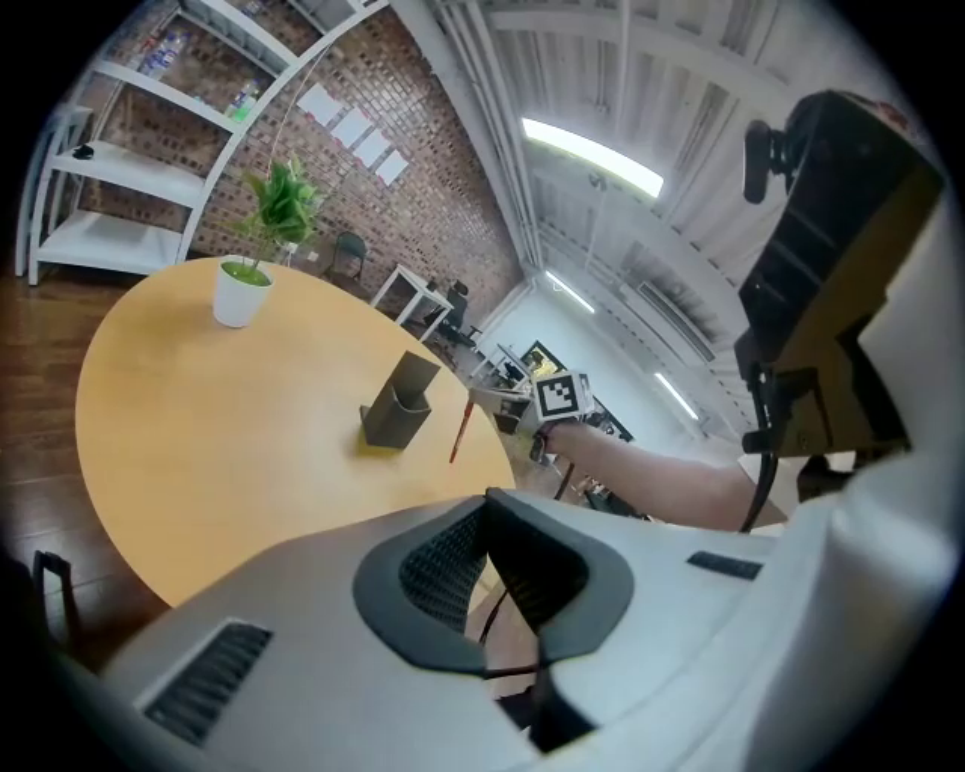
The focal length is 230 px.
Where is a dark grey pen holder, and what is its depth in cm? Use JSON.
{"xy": [398, 406], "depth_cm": 34.7}
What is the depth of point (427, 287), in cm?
237.6
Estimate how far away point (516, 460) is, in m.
2.473
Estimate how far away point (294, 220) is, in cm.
22.8
